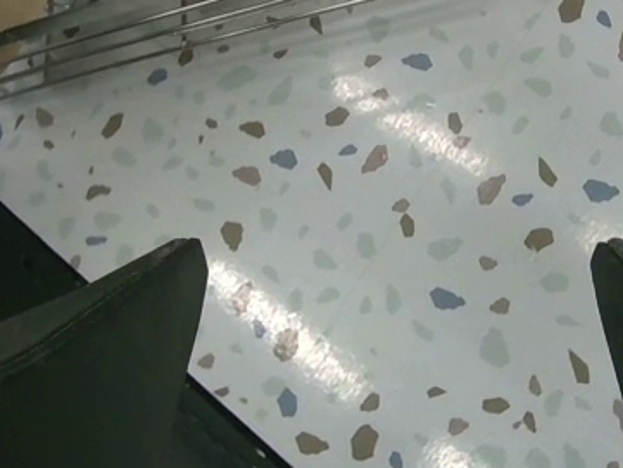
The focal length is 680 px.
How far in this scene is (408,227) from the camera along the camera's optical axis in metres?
0.391

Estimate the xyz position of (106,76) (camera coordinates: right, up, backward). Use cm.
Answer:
(-14.6, 11.3, -49.9)

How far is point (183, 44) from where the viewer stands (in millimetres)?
479

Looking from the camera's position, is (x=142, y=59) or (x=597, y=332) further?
(x=142, y=59)

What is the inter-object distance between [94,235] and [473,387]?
0.879 ft

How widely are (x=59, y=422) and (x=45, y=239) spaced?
1.375 feet

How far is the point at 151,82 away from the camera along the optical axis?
48.3 centimetres

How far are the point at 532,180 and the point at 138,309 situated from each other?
294mm

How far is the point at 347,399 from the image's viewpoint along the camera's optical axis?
38.5 centimetres

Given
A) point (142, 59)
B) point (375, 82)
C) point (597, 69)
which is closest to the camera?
point (597, 69)

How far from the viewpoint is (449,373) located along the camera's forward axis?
36.6 cm

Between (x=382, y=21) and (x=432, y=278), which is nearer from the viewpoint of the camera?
(x=432, y=278)

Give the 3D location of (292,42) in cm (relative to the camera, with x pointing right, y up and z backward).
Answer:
(-1.2, 12.7, -44.6)

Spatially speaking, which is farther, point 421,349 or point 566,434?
point 421,349

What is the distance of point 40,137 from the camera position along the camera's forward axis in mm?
509

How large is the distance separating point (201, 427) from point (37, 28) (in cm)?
24.1

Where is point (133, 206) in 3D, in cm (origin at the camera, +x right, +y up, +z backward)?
(-11.5, 1.9, -46.6)

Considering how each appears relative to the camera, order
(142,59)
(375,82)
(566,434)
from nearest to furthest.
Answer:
(566,434), (375,82), (142,59)

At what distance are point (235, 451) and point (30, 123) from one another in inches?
11.16

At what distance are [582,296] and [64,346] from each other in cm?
30.5

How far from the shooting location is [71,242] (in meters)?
0.479

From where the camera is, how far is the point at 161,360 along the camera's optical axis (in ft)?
0.429

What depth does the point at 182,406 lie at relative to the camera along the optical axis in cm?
42.1
